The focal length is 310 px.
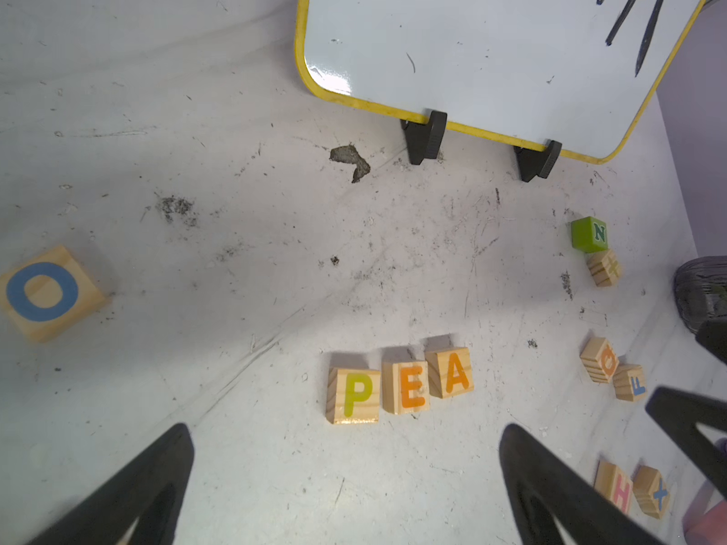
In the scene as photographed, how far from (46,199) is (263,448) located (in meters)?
0.164

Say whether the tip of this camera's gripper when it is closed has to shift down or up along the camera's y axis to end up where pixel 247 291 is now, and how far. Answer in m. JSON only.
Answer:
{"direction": "up", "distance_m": 0.039}

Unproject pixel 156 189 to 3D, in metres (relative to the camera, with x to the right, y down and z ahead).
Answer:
(-0.116, -0.043, 0.166)

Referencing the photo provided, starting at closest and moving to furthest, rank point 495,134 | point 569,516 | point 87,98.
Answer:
1. point 569,516
2. point 87,98
3. point 495,134

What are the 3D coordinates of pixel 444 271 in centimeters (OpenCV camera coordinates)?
(6.5, -0.1, 25.3)

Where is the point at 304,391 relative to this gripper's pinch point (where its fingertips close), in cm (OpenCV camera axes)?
(-3.2, 1.9, 9.1)

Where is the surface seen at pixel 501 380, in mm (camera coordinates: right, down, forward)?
(115, 85, 264)

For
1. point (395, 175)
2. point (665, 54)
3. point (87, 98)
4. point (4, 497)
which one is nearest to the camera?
point (4, 497)

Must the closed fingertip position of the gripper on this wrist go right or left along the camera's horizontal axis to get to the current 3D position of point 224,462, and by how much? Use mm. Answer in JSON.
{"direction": "left", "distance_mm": 70}

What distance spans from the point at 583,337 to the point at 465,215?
0.181 meters

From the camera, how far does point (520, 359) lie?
0.278 meters

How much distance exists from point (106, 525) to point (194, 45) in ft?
0.749

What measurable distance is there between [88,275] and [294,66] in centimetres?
18.0

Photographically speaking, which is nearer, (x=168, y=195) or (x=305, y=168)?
(x=168, y=195)

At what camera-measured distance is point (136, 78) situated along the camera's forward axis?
0.553ft

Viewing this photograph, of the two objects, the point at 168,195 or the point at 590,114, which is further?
the point at 590,114

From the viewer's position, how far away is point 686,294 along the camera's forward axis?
424 millimetres

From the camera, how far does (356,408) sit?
186 mm

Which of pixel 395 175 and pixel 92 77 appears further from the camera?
pixel 395 175

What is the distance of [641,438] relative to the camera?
1.132 ft

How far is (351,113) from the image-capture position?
0.234 m

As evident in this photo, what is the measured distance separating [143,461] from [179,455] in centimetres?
1.3

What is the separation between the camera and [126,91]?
166 mm

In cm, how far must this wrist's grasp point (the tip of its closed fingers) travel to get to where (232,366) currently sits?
10.3

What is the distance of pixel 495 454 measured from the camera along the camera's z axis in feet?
0.815

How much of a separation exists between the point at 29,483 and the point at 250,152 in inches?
7.32

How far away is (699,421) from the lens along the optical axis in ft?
0.449
